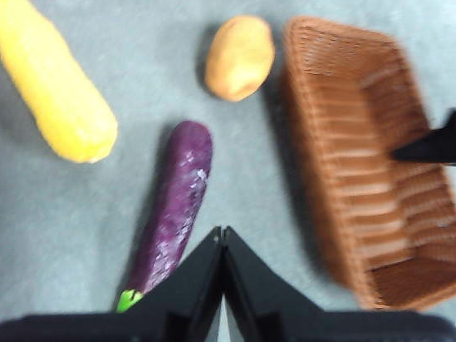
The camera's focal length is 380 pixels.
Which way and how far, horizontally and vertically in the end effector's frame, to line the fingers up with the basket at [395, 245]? The in-plane displacement from the gripper axis to the basket at [395, 245] amounts to 18.7 cm right and 15.4 cm down.
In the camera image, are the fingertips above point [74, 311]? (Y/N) Y.
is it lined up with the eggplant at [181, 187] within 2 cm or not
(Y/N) N
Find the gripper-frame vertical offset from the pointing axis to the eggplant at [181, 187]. For the arm to point straight at the eggplant at [181, 187], its up/down shift in gripper coordinates is 4.3 cm down.
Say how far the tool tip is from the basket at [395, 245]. About 33.8 cm.
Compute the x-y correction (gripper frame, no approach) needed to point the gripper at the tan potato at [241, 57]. It's 1.7 cm right and 4.2 cm up in the gripper's frame.
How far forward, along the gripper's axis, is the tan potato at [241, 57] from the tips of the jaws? It's 22.4 cm.
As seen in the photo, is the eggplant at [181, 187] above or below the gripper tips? The eggplant at [181, 187] appears above the gripper tips in the photo.
